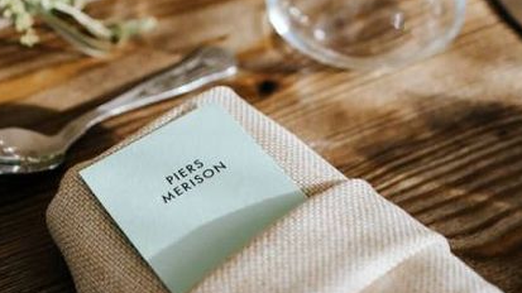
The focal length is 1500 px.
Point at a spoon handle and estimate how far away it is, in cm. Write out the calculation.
Pixel: (168, 83)
Endpoints: (77, 123), (234, 56)
Apparent size = sqrt((234 - 77)^2 + (123 - 56)^2) = 171 px
Real size: about 7.6 cm
Depth = focal length * real size / apparent size = 1500 * 7.6 / 171 = 66.7 cm
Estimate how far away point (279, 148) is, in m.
0.580
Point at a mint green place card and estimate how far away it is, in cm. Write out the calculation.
Pixel: (192, 193)
Endpoints: (106, 209), (288, 178)
Apparent size = sqrt((288 - 106)^2 + (209 - 178)^2) = 185 px
Real size: about 6.9 cm
Depth = focal length * real size / apparent size = 1500 * 6.9 / 185 = 55.9 cm
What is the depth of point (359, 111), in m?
0.666
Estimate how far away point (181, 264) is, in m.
0.546
